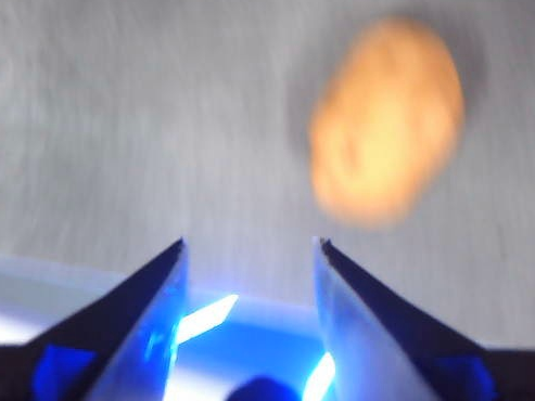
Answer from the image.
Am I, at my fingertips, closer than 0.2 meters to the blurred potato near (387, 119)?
yes
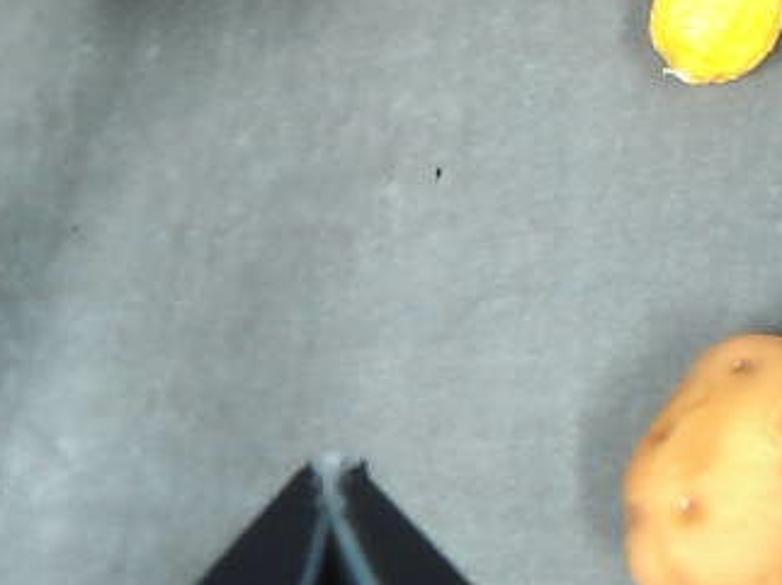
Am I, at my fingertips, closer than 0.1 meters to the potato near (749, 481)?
no
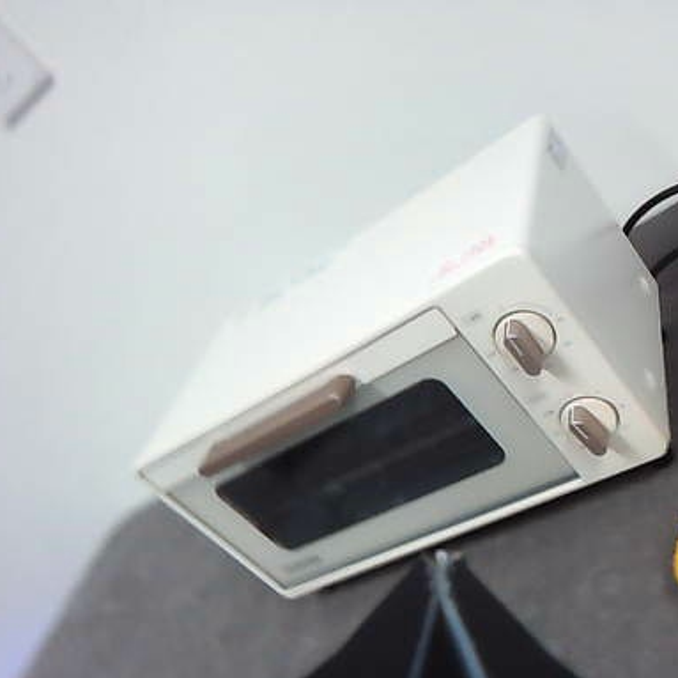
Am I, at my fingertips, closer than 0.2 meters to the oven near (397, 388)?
no
